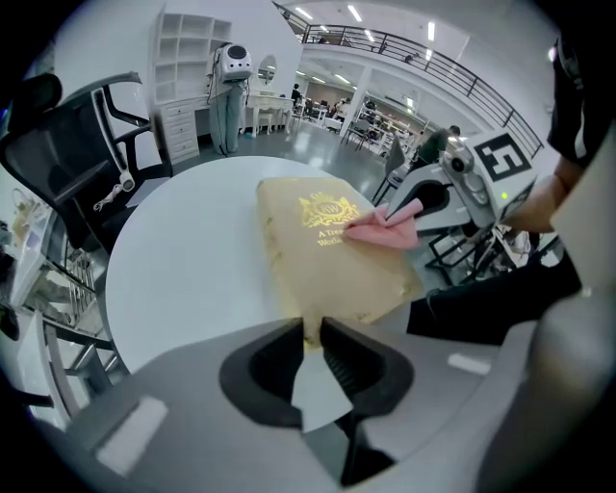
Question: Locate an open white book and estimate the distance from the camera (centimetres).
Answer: I don't see the open white book anywhere in the frame.

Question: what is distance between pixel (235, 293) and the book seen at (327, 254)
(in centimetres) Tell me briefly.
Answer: Straight-line distance, pixel (235, 293) to the book seen at (327, 254): 11.2 centimeters.

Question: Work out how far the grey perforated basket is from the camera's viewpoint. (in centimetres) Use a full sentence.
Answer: The camera can't see the grey perforated basket from here.

